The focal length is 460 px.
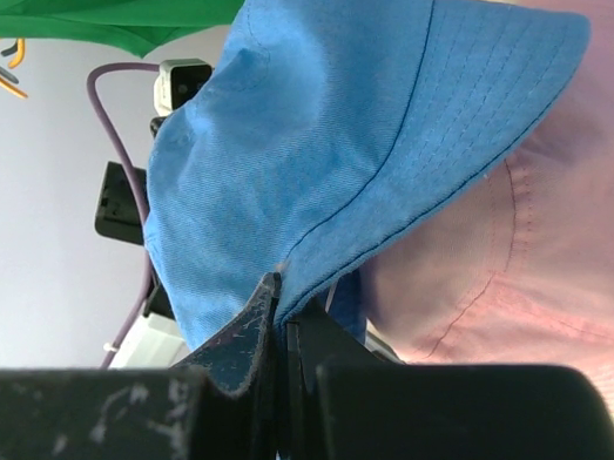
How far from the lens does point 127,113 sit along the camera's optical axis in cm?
72.5

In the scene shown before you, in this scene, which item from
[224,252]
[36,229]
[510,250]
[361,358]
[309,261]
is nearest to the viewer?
[361,358]

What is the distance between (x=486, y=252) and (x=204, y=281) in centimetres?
10.4

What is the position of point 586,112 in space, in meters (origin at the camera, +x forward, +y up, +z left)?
(0.172, 0.044, -0.105)

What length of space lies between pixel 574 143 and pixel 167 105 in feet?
1.073

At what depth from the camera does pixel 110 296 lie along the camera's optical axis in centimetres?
76.6

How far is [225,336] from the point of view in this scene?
0.092 meters

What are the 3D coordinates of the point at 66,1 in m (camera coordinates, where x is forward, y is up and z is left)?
(0.471, 0.242, 0.255)

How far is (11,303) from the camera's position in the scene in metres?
0.707

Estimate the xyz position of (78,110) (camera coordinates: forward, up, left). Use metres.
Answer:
(0.695, 0.184, 0.354)

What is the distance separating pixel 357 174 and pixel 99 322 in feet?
2.455

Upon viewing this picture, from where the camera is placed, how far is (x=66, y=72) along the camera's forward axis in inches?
26.72

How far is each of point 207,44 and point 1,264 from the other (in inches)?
18.68

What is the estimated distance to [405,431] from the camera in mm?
32

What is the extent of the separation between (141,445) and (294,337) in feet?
0.204

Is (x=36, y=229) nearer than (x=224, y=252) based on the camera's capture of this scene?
No

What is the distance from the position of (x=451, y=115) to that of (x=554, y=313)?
101 millimetres

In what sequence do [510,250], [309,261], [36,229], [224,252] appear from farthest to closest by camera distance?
1. [36,229]
2. [510,250]
3. [224,252]
4. [309,261]

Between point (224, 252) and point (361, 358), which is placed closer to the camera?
point (361, 358)

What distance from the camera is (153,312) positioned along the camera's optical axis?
1.457 ft

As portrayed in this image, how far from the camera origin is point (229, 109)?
0.162 m

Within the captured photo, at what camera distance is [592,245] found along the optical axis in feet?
0.558

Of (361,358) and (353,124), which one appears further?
(353,124)
